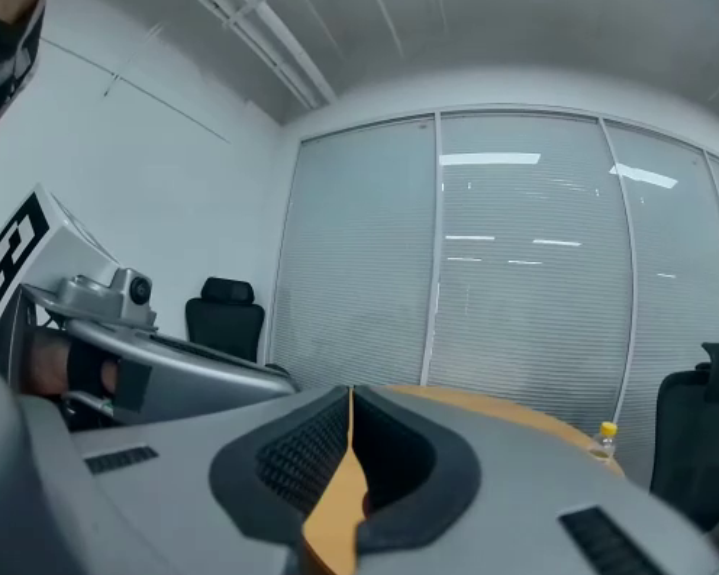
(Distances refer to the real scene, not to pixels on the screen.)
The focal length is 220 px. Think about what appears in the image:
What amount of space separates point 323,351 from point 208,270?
0.95 meters

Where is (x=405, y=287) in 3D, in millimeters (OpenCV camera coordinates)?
(251, 1, 1187)

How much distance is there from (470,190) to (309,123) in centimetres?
145.9

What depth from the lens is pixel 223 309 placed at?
1.29 meters

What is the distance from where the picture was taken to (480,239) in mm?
1048

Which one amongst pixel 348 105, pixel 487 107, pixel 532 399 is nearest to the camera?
pixel 532 399

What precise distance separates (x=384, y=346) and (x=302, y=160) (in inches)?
60.43

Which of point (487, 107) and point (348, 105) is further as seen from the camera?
point (348, 105)

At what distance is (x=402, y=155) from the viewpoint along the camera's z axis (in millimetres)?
1251

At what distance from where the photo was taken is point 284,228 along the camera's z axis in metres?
1.55

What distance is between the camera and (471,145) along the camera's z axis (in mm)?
1085

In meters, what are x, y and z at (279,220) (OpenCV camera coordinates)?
(-0.618, -0.511, 1.565)

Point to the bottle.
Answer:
(605, 441)

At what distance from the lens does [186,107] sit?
3.040 ft

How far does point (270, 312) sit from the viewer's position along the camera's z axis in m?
1.52

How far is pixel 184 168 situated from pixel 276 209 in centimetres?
72.6

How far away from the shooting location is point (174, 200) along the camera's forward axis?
1023 mm

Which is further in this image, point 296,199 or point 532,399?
point 296,199
